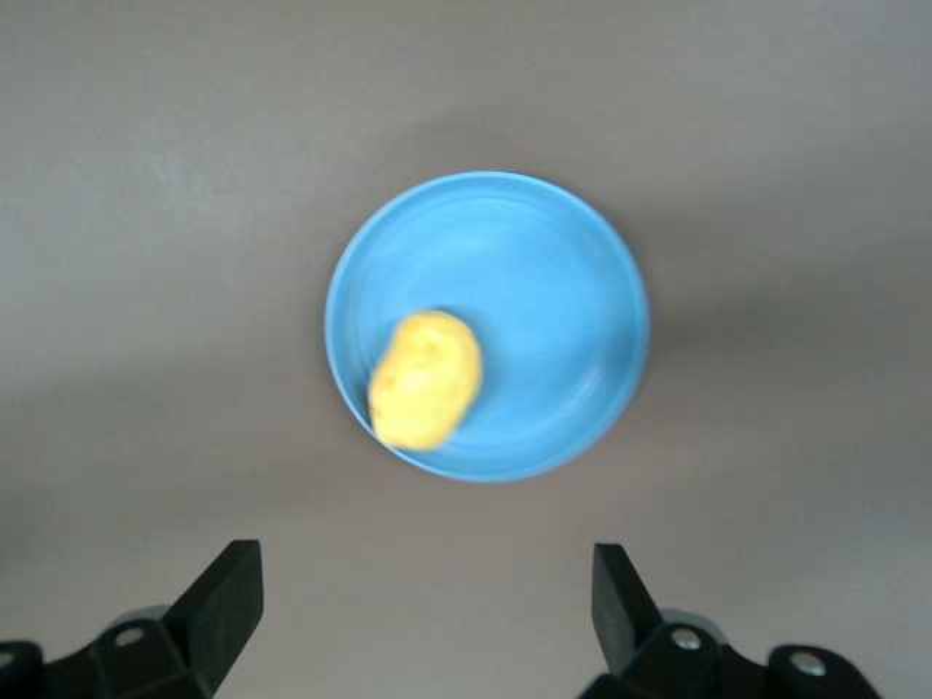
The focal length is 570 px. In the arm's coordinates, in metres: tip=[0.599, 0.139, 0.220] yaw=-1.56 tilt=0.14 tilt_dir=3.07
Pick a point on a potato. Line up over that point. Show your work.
Potato: pixel (425, 379)
Where the gripper would land: (451, 377)
Error right in the image ≈ -0.015 m
Error up in the image ≈ 0.000 m
Image right, in the arm's axes = (cos(yaw), sin(yaw)) = (cos(-1.56), sin(-1.56)) = (0.011, -1.000)
Image up, in the arm's axes = (-sin(yaw), cos(yaw)) = (1.000, 0.011)
Move = error right × image right + error up × image up = -0.015 × (0.011, -1.000) + 0.000 × (1.000, 0.011) = (0.000, 0.015) m
New position = tip + move = (0.599, 0.139) + (0.000, 0.015) = (0.599, 0.154) m
Length of the move = √(0.000² + 0.015²) = 0.015 m
Lined up already (within 0.02 m)? 0.015 < 0.02, so yes
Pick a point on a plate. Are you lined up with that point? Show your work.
Plate: pixel (503, 251)
Where the gripper would land: (451, 377)
Error right in the image ≈ 0.033 m
Error up in the image ≈ 0.071 m
Image right, in the arm's axes = (cos(yaw), sin(yaw)) = (cos(-1.56), sin(-1.56)) = (0.011, -1.000)
Image up, in the arm's axes = (-sin(yaw), cos(yaw)) = (1.000, 0.011)
Move = error right × image right + error up × image up = 0.033 × (0.011, -1.000) + 0.071 × (1.000, 0.011) = (0.071, -0.032) m
New position = tip + move = (0.599, 0.139) + (0.071, -0.032) = (0.670, 0.107) m
Length of the move = √(0.071² + (-0.032)²) = 0.078 m
Lined up (within 0.02 m)? 0.078 ≥ 0.02, so no
